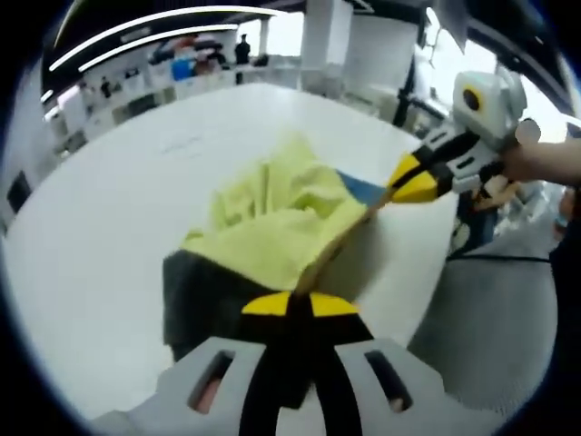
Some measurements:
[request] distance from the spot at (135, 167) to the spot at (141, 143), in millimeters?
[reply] Roughly 159 millimeters
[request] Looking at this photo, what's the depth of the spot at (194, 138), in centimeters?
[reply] Roughly 41.7 centimeters
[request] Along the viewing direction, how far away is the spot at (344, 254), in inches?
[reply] Roughly 9.1 inches
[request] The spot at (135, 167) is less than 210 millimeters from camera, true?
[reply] Nope
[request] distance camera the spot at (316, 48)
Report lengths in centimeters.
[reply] Roughly 310.3 centimeters
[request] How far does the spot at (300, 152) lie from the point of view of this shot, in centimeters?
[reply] Roughly 28.7 centimeters
